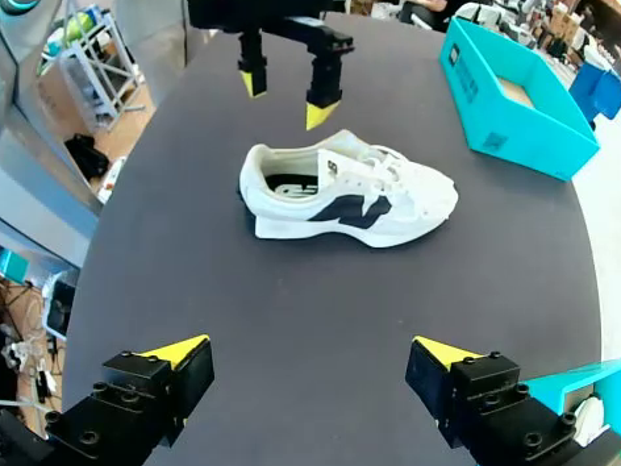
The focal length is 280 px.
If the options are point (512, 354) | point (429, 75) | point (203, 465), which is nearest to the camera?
point (203, 465)

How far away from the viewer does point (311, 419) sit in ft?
0.902

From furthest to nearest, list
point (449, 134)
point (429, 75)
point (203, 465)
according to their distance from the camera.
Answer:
point (429, 75)
point (449, 134)
point (203, 465)

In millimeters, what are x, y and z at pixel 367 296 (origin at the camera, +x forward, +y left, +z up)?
(338, -72, -80)

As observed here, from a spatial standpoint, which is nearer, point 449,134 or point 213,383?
point 213,383

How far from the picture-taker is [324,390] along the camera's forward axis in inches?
11.45

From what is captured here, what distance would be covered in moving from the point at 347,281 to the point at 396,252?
79mm

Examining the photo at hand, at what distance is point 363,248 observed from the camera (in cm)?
36.5

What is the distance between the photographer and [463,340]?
311 mm

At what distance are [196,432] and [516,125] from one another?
67.3 cm

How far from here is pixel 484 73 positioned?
0.364m

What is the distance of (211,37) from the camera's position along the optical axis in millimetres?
630

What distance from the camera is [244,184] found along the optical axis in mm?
302

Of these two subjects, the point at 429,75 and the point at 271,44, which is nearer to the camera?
the point at 429,75

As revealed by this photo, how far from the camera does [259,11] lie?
0.139 m

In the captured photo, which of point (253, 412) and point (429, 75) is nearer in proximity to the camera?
point (253, 412)

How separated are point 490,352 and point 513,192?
0.963ft

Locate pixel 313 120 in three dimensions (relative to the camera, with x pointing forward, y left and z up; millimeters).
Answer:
(245, -3, 105)

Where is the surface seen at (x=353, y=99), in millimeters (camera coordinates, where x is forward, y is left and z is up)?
(492, -83, 261)

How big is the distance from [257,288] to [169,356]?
0.851 ft

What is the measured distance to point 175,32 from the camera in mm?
670

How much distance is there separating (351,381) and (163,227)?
339 mm

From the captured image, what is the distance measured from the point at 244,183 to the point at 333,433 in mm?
313
